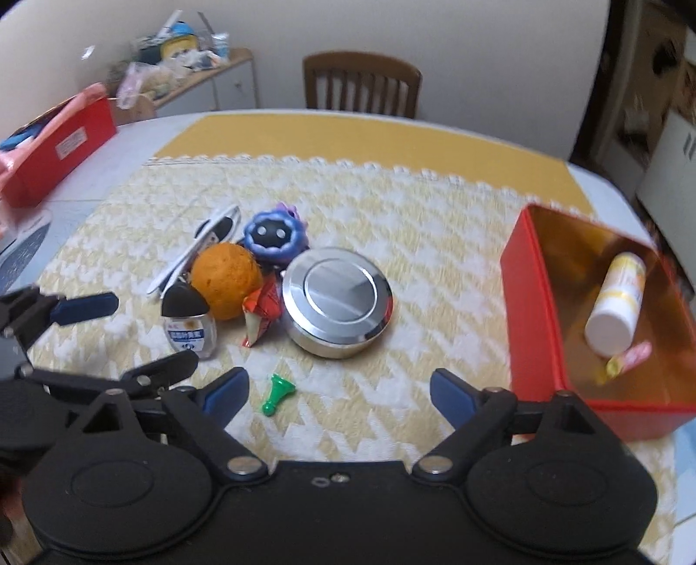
The camera is separated from the spot at pixel 396,313 by 23.7 cm.
distance from the spot at pixel 303,48 to the spot at pixel 470,40 is roughly 57.9 cm
Comparing how far the spot at pixel 523,287 and the spot at pixel 303,48 are from the camera, the nearer is the spot at pixel 523,287.
Of the spot at pixel 405,317 and the spot at pixel 416,176, the camera is closer to the spot at pixel 405,317.
